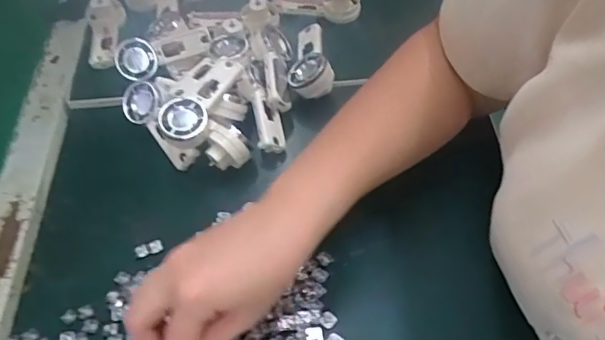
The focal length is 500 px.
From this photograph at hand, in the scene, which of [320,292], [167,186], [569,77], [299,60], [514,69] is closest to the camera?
[569,77]

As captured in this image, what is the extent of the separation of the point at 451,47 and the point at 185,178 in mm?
238

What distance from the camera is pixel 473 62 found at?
1.144ft

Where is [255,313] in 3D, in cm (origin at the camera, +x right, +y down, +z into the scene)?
(-2.8, 8.5, 29.1)

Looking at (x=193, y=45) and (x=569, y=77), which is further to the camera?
(x=193, y=45)

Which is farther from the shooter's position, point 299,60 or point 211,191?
point 299,60

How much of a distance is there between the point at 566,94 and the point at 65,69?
462mm

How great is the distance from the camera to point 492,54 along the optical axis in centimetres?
33.4

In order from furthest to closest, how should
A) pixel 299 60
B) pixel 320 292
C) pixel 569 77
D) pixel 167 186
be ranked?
1. pixel 299 60
2. pixel 167 186
3. pixel 320 292
4. pixel 569 77

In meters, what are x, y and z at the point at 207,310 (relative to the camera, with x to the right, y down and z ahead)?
(-0.053, 0.078, 0.273)

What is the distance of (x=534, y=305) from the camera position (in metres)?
0.272

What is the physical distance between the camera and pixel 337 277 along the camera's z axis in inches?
14.81

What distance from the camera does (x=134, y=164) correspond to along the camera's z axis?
0.434 m

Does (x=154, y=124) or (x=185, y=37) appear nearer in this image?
(x=154, y=124)

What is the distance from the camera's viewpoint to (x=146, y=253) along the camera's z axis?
39.3 cm

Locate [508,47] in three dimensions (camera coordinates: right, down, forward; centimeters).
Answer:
(12.9, -7.7, 31.7)

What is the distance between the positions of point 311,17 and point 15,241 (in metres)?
0.358

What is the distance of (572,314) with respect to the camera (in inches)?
9.49

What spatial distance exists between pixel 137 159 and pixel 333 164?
20.2cm

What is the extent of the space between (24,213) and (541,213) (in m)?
0.392

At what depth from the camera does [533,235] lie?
0.257 metres

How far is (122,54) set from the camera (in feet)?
1.548

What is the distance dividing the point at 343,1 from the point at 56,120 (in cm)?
31.1
